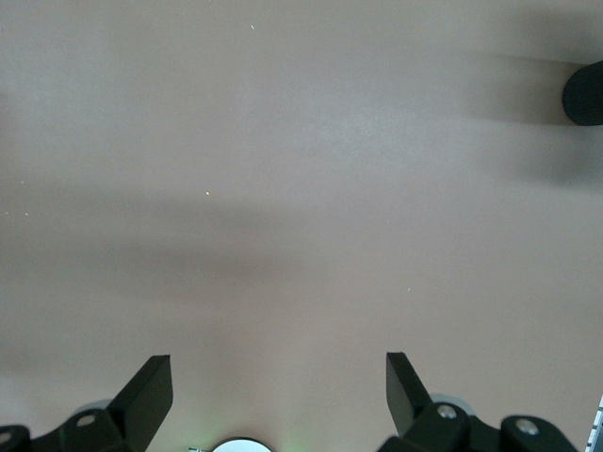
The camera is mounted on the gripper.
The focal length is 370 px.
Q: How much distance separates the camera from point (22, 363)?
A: 0.680 meters.
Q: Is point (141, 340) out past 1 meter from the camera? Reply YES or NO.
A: NO.
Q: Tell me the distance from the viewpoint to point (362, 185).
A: 0.617 meters.
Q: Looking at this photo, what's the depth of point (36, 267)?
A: 0.644 meters.
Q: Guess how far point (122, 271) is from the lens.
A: 0.646 meters.
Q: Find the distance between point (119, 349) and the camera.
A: 0.674 meters.
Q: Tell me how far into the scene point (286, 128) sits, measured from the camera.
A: 0.600 meters.
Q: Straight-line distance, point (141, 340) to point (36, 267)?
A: 0.226 meters.
